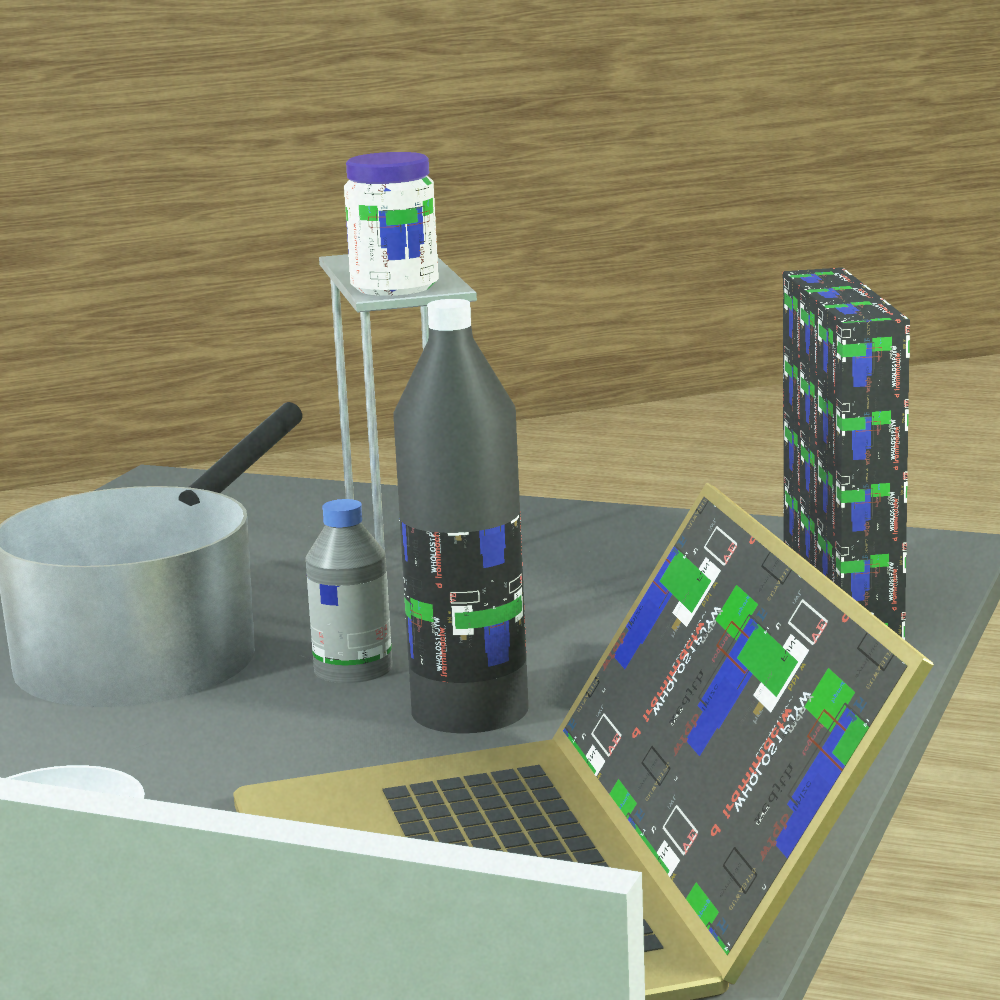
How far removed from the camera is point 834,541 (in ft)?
5.466

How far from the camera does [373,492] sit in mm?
1706

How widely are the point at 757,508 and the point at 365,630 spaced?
285.3 centimetres

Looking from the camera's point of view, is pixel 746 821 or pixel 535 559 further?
pixel 535 559

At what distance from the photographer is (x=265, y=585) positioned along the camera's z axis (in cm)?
188.7

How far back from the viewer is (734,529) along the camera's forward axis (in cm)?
142.9

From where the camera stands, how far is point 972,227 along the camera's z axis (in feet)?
17.787

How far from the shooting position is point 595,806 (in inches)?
55.76

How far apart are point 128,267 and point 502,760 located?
134.79 inches

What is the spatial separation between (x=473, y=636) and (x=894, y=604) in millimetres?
348

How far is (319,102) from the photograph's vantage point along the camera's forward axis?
4779 mm

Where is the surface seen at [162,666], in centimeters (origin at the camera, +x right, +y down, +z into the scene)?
(-25.8, 12.7, 164.0)

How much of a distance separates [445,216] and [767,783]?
12.457 ft

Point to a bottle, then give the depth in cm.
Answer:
(460, 534), 151.9 cm

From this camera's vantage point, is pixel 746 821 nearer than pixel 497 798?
Yes

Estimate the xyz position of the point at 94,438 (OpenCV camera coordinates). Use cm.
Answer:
(-91.3, -13.8, 482.3)

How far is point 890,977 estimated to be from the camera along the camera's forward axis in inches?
104.86

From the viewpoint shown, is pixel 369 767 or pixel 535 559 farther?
pixel 535 559
